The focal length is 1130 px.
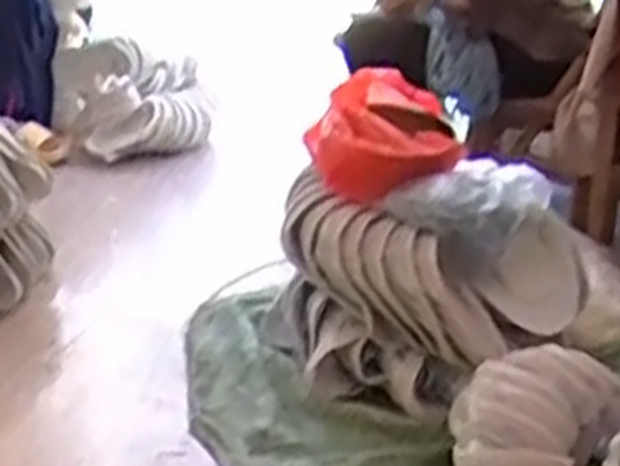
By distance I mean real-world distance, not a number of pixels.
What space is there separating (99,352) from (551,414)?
781 millimetres

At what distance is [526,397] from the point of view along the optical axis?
142.3 centimetres

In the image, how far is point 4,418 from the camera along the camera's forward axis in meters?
1.649

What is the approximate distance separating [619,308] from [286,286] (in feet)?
1.902

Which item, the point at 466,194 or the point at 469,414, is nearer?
the point at 469,414

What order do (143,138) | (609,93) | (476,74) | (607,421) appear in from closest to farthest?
(607,421) < (609,93) < (476,74) < (143,138)

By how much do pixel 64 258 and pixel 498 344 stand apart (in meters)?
1.125

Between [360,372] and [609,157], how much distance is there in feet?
3.367

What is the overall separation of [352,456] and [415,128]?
0.537 m

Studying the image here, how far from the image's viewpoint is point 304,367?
1.774 metres

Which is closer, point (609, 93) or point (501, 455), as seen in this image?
point (501, 455)

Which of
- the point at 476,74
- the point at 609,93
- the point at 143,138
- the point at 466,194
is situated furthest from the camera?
the point at 143,138

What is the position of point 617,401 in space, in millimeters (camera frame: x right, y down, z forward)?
(436, 238, 1589)

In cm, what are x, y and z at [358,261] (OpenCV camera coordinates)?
(7.4, 4.4, 172.6)

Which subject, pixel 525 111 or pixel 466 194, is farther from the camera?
pixel 525 111

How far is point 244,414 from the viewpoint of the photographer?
167.3 centimetres

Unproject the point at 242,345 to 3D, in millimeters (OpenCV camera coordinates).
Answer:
(-110, 184, 1842)

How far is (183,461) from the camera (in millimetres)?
1577

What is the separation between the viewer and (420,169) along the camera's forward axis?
1756mm

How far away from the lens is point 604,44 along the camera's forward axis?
2292 mm

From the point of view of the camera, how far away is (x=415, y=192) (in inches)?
68.13

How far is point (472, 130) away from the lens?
2.752 metres

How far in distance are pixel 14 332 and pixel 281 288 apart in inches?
18.14
